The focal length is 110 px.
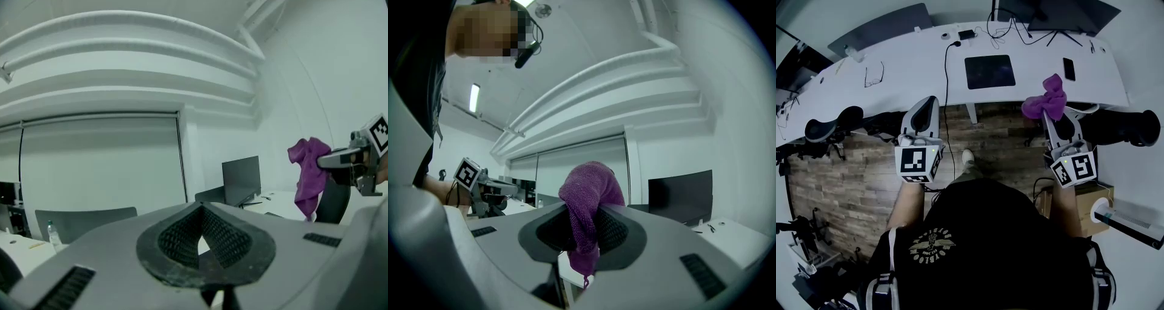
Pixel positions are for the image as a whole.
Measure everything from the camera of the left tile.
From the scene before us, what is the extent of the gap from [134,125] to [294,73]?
73.50 inches

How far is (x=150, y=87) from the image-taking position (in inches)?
35.37

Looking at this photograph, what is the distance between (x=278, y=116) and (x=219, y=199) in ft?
3.94

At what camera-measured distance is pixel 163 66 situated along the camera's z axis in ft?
2.73

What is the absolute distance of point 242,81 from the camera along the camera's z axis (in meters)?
1.25

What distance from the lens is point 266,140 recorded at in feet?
4.31

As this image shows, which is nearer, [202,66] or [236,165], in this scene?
[236,165]

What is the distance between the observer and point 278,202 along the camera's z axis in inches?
34.13

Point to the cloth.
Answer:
(308,174)

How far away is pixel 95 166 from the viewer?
81.7 centimetres

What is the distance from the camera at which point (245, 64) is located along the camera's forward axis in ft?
4.29

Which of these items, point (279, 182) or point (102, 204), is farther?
point (279, 182)

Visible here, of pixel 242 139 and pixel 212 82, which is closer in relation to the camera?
pixel 212 82

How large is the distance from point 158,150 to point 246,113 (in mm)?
1180

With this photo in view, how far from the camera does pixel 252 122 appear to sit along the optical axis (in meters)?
1.39

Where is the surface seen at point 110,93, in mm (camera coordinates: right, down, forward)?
(-680, -473, 734)

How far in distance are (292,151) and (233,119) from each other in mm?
1105

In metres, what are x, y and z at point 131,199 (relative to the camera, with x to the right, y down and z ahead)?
(-0.540, 0.394, 0.905)
